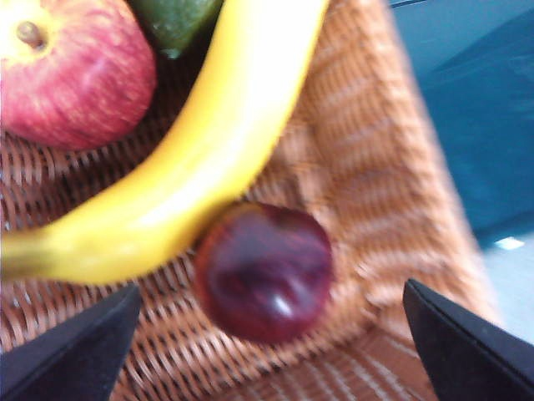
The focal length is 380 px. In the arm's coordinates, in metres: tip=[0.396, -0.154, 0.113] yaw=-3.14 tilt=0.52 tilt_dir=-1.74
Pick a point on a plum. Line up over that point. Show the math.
Plum: at (263, 272)
Going straight down, the gripper lands at: (272, 289)
Error right in the image ≈ -0.003 m
Error up in the image ≈ 0.006 m
Image right, in the arm's axes = (cos(yaw), sin(yaw)) = (cos(-3.14), sin(-3.14)) = (-1.000, -0.002)
Image up, in the arm's axes = (-sin(yaw), cos(yaw)) = (0.002, -1.000)
Move = error right × image right + error up × image up = -0.003 × (-1.000, -0.002) + 0.006 × (0.002, -1.000) = (0.003, -0.006) m
Target = tip + move = (0.396, -0.154) + (0.003, -0.006) = (0.399, -0.160) m
Distance to move = √(0.003² + (-0.006)²) = 0.007 m
Lined up to begin with (within 0.02 m)? 0.007 < 0.02, so yes
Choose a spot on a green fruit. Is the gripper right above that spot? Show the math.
Green fruit: at (171, 21)
Going straight down, the gripper lands at: (272, 289)
Error right in the image ≈ -0.041 m
Error up in the image ≈ 0.111 m
Image right, in the arm's axes = (cos(yaw), sin(yaw)) = (cos(-3.14), sin(-3.14)) = (-1.000, -0.002)
Image up, in the arm's axes = (-sin(yaw), cos(yaw)) = (0.002, -1.000)
Move = error right × image right + error up × image up = -0.041 × (-1.000, -0.002) + 0.111 × (0.002, -1.000) = (0.041, -0.111) m
Target = tip + move = (0.396, -0.154) + (0.041, -0.111) = (0.437, -0.265) m
Distance to move = √(0.041² + (-0.111)²) = 0.118 m
Lined up (within 0.02 m)? 0.118 ≥ 0.02, so no
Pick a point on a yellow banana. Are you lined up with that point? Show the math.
Yellow banana: at (191, 158)
Going straight down, the gripper lands at: (272, 289)
Error right in the image ≈ -0.032 m
Error up in the image ≈ 0.052 m
Image right, in the arm's axes = (cos(yaw), sin(yaw)) = (cos(-3.14), sin(-3.14)) = (-1.000, -0.002)
Image up, in the arm's axes = (-sin(yaw), cos(yaw)) = (0.002, -1.000)
Move = error right × image right + error up × image up = -0.032 × (-1.000, -0.002) + 0.052 × (0.002, -1.000) = (0.032, -0.052) m
Target = tip + move = (0.396, -0.154) + (0.032, -0.052) = (0.428, -0.206) m
Distance to move = √(0.032² + (-0.052)²) = 0.061 m
Lined up (within 0.02 m)? 0.061 ≥ 0.02, so no
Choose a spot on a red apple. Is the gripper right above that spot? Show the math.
Red apple: at (76, 76)
Going straight down, the gripper lands at: (272, 289)
Error right in the image ≈ -0.068 m
Error up in the image ≈ 0.074 m
Image right, in the arm's axes = (cos(yaw), sin(yaw)) = (cos(-3.14), sin(-3.14)) = (-1.000, -0.002)
Image up, in the arm's axes = (-sin(yaw), cos(yaw)) = (0.002, -1.000)
Move = error right × image right + error up × image up = -0.068 × (-1.000, -0.002) + 0.074 × (0.002, -1.000) = (0.068, -0.074) m
Target = tip + move = (0.396, -0.154) + (0.068, -0.074) = (0.464, -0.228) m
Distance to move = √(0.068² + (-0.074)²) = 0.100 m
Lined up (within 0.02 m)? 0.100 ≥ 0.02, so no
